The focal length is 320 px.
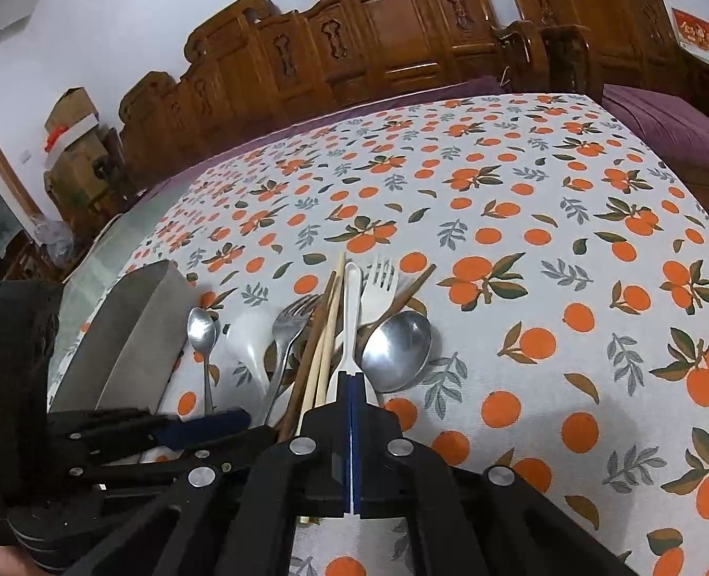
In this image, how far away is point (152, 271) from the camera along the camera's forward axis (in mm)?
292

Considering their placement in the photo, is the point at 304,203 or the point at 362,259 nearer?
the point at 362,259

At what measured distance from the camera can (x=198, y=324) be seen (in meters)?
0.251

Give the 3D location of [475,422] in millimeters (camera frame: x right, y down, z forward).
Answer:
(61, 67, 142)

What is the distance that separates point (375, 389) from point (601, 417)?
0.125 metres

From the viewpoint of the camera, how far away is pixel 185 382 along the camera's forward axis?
23.0 centimetres

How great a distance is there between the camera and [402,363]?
0.160 meters

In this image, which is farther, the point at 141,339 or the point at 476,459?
the point at 141,339

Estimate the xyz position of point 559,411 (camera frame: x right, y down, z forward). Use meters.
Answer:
(0.103, 0.060, 0.128)

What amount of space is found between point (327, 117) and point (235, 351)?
43.44 inches

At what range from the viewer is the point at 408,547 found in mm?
109

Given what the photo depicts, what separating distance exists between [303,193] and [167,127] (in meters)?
1.589

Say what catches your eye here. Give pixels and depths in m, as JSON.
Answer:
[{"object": "white plastic spoon", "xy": [351, 311], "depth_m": 0.209}, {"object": "large metal spoon", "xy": [395, 351], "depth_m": 0.162}, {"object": "metal fork", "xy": [291, 325], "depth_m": 0.208}, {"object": "orange-print tablecloth", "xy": [559, 276], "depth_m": 0.181}]

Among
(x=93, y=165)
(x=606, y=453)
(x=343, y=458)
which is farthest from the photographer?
(x=93, y=165)

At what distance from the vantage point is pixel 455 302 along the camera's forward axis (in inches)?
7.81

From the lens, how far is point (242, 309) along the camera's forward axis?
26.7cm

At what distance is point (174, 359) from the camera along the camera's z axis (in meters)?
0.249

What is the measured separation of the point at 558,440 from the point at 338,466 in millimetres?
115
